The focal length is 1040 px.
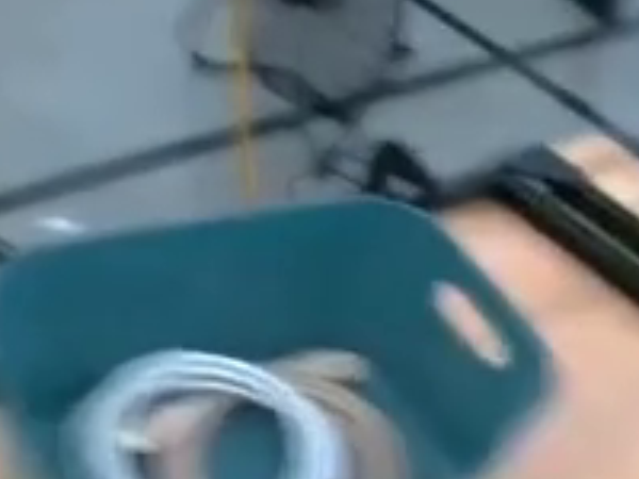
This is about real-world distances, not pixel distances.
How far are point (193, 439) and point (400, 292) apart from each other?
15.5 cm

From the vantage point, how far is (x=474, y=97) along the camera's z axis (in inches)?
113.04

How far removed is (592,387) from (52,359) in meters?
0.369

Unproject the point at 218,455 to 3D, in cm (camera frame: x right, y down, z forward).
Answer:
(-5.8, 12.5, 59.1)

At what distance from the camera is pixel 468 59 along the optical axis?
3034 millimetres

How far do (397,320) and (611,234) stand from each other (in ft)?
0.939

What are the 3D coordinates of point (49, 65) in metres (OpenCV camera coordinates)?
(-0.640, -0.405, 2.554)

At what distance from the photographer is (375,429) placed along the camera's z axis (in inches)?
24.38

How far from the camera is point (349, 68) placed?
248.6 centimetres

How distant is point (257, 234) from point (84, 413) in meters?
0.139

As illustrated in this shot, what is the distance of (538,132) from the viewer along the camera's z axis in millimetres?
2795

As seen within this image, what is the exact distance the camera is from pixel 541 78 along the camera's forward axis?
9.944 feet

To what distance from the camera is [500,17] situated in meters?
3.290

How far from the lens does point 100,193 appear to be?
2.201 meters

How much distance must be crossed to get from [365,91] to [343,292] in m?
1.918

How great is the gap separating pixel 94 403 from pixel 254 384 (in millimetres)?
90

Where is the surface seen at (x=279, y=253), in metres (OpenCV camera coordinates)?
(-0.023, 0.010, 0.608)

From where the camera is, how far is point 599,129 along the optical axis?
287.1 centimetres
